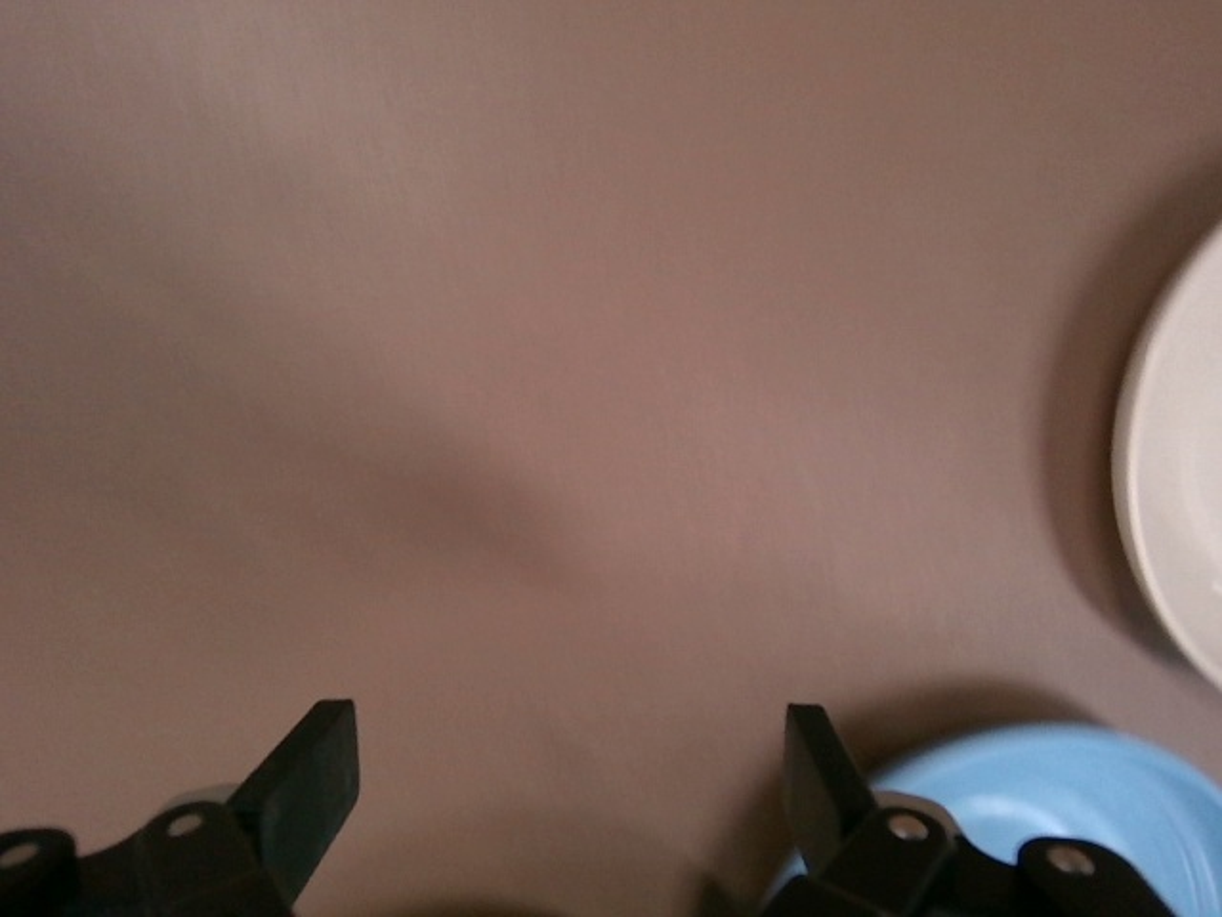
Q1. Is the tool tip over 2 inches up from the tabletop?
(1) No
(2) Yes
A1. 2

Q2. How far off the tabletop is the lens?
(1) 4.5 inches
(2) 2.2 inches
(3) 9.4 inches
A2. 3

